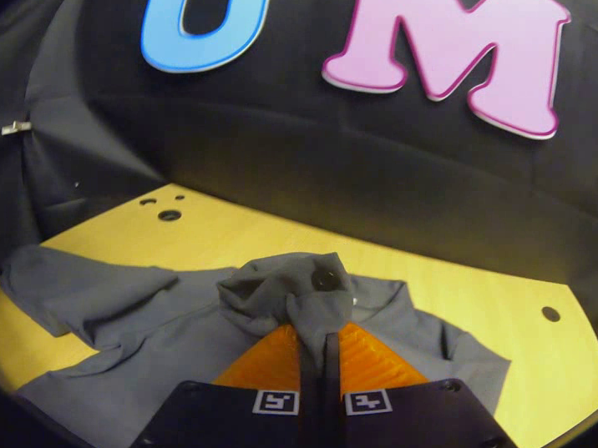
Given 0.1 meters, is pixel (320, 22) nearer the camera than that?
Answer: No.
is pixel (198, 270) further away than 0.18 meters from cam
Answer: Yes.
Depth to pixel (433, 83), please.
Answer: Roughly 0.282 meters.
